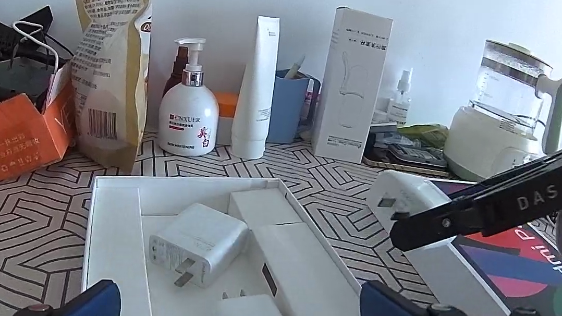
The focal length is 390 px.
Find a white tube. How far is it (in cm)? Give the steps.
Position in the image: (256, 85)
Edge pixels: (243, 159), (272, 17)
Size in pixels = sqrt((272 - 243)**2 + (159 - 17)**2) = 145 px
Real size ~ 18.5 cm
Distance from the camera = focal length * real size / size in pixels = 390 * 18.5 / 145 = 49.8 cm
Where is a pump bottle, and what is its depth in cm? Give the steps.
Position in the image: (188, 111)
Edge pixels: (185, 156), (195, 38)
Size in pixels = sqrt((195 - 185)**2 + (156 - 38)**2) = 118 px
Real size ~ 14.7 cm
Distance from the camera = focal length * real size / size in pixels = 390 * 14.7 / 118 = 48.6 cm
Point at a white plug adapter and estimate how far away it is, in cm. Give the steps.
Position in the image: (198, 244)
Edge pixels: (166, 225), (233, 260)
Size in pixels = sqrt((233 - 166)**2 + (260 - 225)**2) = 76 px
Real size ~ 5.6 cm
Distance from the camera = focal length * real size / size in pixels = 390 * 5.6 / 76 = 28.7 cm
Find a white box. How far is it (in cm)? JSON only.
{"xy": [111, 226], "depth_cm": 27.4}
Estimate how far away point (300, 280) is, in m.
0.251
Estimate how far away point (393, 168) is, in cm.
55.0
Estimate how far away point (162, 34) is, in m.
0.530
